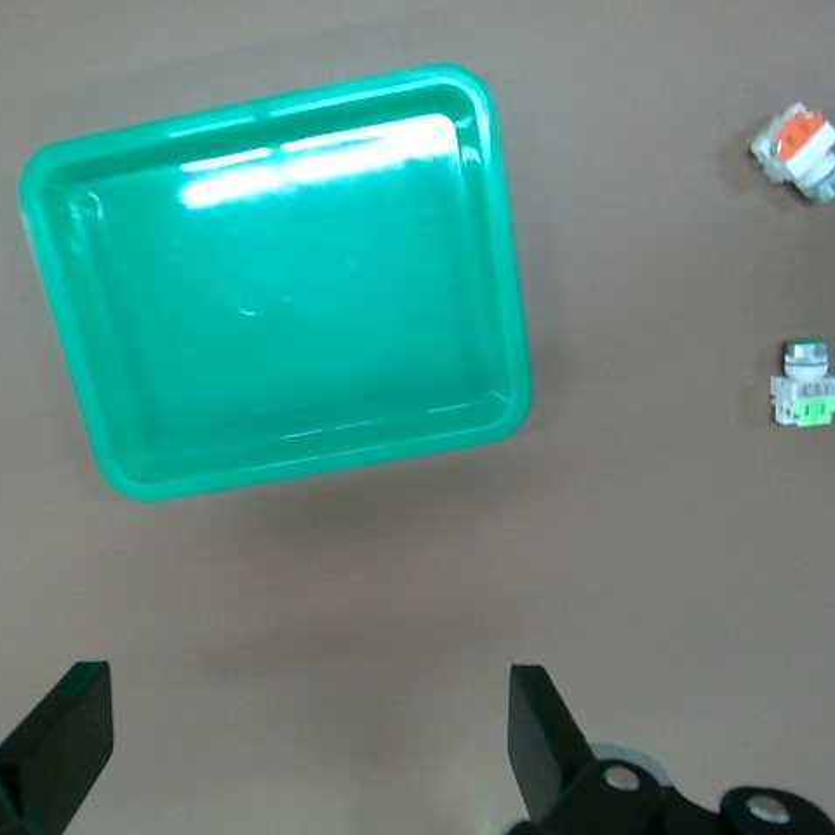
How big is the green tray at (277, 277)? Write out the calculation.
Actual size ~ 32.9 cm
Edges: (60, 333), (512, 243)
Size in the image = sqrt((512 - 60)**2 + (333 - 243)**2) = 461 px
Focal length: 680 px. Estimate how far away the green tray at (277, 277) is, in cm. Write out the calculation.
Depth = focal length * actual size / size in the image = 680 * 32.9 / 461 = 48.5 cm
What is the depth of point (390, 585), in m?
0.566
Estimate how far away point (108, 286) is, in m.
0.507
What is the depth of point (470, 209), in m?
0.486
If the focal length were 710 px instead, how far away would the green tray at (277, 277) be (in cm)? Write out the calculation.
Depth = focal length * actual size / size in the image = 710 * 32.9 / 461 = 50.7 cm
